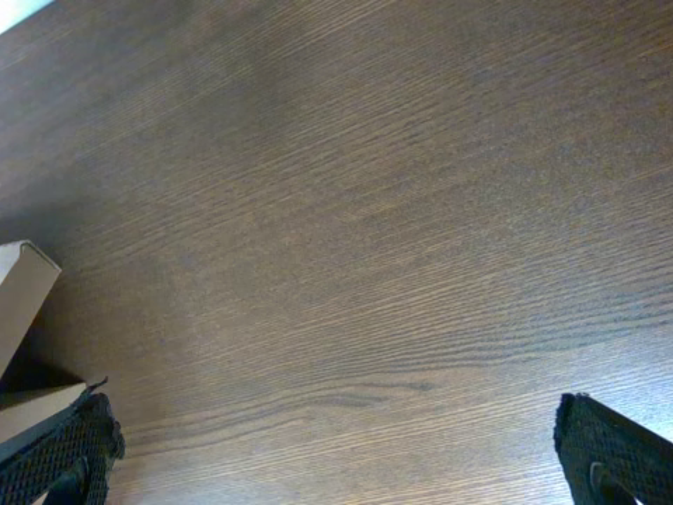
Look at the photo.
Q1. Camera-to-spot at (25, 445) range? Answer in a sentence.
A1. From the lens, the spot at (25, 445) is about 7cm away.

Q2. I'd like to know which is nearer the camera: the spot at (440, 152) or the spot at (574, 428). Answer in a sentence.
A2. Depth-wise, of the spot at (440, 152) and the spot at (574, 428), the nearer is the spot at (574, 428).

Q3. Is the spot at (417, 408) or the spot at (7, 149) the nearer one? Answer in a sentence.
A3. Weighing the spot at (417, 408) against the spot at (7, 149) for camera distance, the nearer is the spot at (417, 408).

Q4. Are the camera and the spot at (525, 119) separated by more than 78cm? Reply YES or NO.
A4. NO

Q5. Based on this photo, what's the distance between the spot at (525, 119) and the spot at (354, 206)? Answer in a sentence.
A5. The 3D distance between the spot at (525, 119) and the spot at (354, 206) comes to 14cm.

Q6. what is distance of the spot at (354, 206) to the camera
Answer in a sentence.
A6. Measured from the camera, the spot at (354, 206) is 35cm away.

